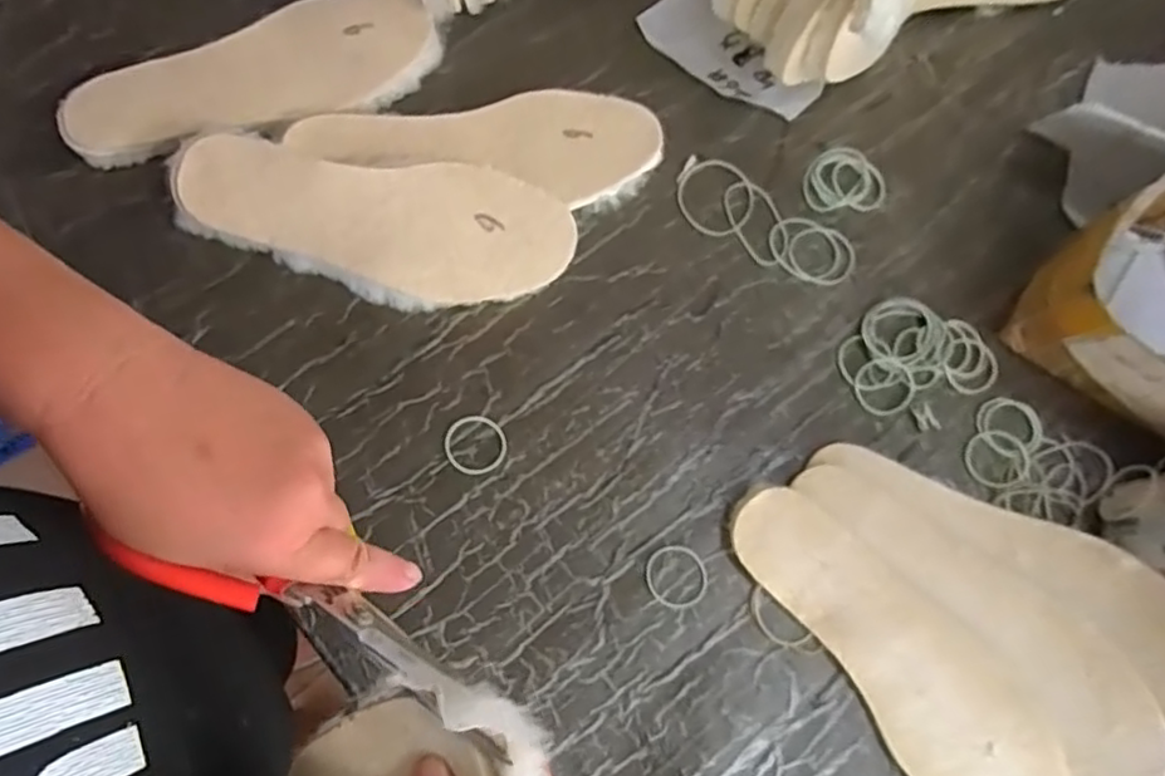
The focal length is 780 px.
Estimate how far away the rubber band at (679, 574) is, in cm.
53.0
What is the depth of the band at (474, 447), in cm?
54.6
